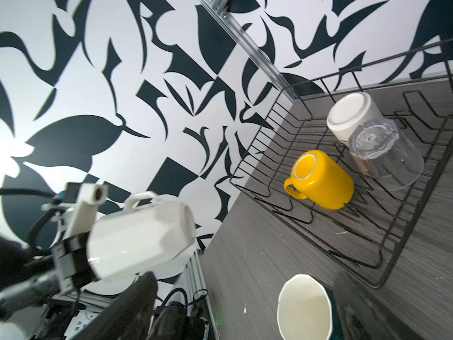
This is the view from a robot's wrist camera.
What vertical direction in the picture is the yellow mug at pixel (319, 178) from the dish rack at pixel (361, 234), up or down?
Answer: up
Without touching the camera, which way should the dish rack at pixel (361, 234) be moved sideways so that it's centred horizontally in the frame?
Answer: left
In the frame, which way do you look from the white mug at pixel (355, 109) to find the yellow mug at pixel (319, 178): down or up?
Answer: down
